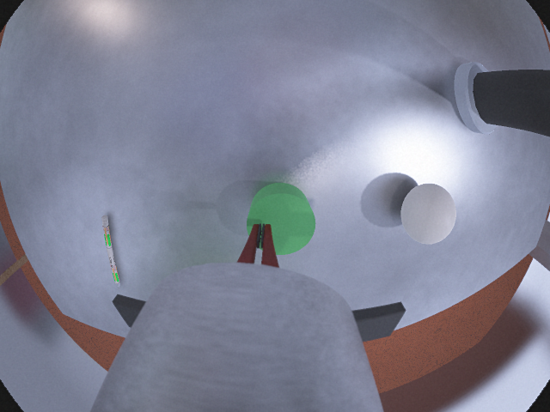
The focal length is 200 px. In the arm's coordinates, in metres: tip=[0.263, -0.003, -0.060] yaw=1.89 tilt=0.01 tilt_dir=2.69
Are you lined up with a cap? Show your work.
Cap: at (283, 216)
Spot straight below the gripper: (262, 223)
Gap right in the picture: about 0.017 m
Gap up in the picture: about 0.006 m
Picture right, in the arm's axes = (cos(yaw), sin(yaw)) = (cos(1.89), sin(1.89)) = (-0.314, 0.949)
Picture up, in the arm's axes = (-sin(yaw), cos(yaw)) = (-0.949, -0.314)
Move = gap right * picture right + gap up * picture up = 0.017 * (-0.314, 0.949) + 0.006 * (-0.949, -0.314) = (-0.011, 0.014) m
Target = tip + move = (0.263, -0.003) + (-0.011, 0.014) = (0.252, 0.011) m
Distance to move = sqrt((-0.011)^2 + 0.014^2) = 0.018 m
Lined up (within 0.02 m)? 0.018 < 0.02, so yes
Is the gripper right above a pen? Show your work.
Pen: at (110, 249)
Spot straight below the gripper: (262, 223)
Gap right in the picture: about -0.204 m
Gap up in the picture: about -0.055 m
Picture right, in the arm's axes = (cos(yaw), sin(yaw)) = (cos(1.89), sin(1.89)) = (-0.314, 0.949)
Picture up, in the arm's axes = (-sin(yaw), cos(yaw)) = (-0.949, -0.314)
Move = gap right * picture right + gap up * picture up = -0.204 * (-0.314, 0.949) + (-0.055) * (-0.949, -0.314) = (0.116, -0.176) m
Target = tip + move = (0.263, -0.003) + (0.116, -0.176) = (0.379, -0.179) m
Distance to move = sqrt(0.116^2 + (-0.176)^2) = 0.211 m
Lined up (within 0.02 m)? 0.211 >= 0.02, so no
